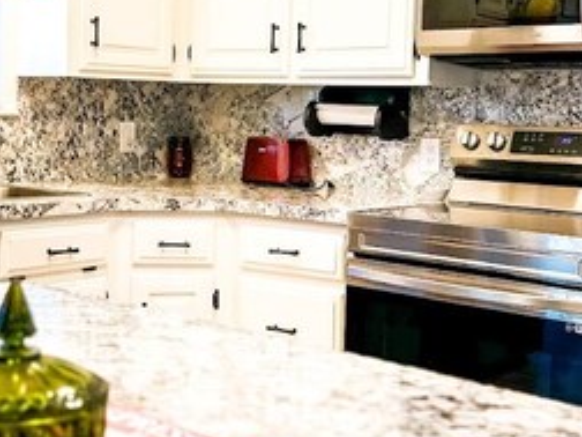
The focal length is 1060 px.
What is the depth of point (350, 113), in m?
3.857
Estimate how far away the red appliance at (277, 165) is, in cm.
405.9
